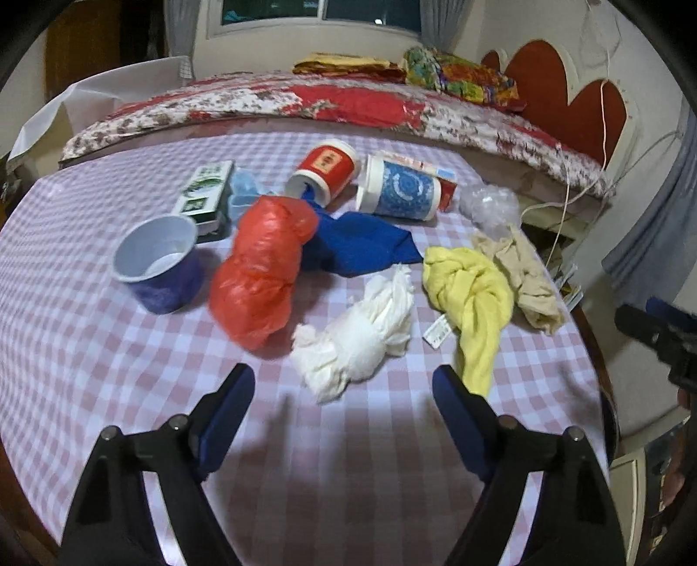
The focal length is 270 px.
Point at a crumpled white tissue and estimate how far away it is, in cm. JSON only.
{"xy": [355, 338], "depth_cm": 15.7}
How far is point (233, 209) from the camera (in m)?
0.24
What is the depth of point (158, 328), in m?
0.18
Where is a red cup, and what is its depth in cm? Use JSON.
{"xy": [325, 170], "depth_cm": 26.4}
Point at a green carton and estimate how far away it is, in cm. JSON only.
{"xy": [205, 192], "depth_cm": 25.0}
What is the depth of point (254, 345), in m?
0.16
